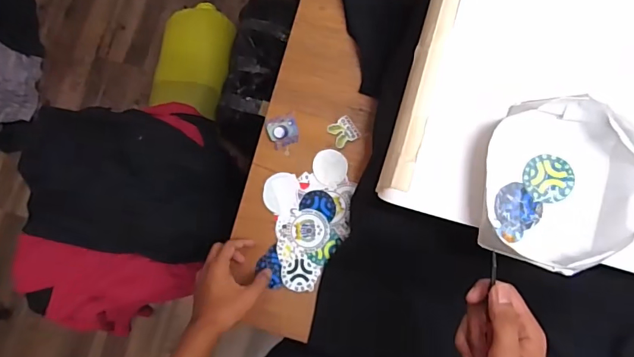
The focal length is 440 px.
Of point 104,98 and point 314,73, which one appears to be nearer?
point 314,73

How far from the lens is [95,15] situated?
62.56 inches

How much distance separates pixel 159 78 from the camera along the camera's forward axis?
1356 mm

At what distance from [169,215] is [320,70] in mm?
455

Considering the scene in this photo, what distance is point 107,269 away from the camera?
84.5cm

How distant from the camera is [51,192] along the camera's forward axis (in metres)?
0.871

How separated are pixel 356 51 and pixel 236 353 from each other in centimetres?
107.6

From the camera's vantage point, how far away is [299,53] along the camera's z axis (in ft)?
2.381

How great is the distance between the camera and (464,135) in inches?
21.21

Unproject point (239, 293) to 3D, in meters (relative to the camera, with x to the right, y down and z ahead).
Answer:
(-0.107, 0.158, 0.599)

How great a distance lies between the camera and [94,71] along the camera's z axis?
1544mm

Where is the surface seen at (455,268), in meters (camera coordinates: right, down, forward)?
(0.198, 0.129, 0.643)

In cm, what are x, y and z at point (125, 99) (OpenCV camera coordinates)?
(-69.3, -28.5, 154.5)

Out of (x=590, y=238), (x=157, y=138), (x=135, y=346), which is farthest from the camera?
(x=135, y=346)

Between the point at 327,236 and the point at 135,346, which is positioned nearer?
the point at 327,236

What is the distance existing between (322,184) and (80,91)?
1244mm

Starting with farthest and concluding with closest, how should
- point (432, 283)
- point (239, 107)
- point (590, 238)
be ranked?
point (239, 107), point (432, 283), point (590, 238)

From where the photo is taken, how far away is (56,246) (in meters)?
0.851

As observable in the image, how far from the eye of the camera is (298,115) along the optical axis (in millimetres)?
710

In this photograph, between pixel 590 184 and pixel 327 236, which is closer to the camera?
pixel 590 184

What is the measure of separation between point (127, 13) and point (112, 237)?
1.066 metres

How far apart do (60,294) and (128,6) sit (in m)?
1.155

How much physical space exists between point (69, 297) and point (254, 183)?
0.498 meters
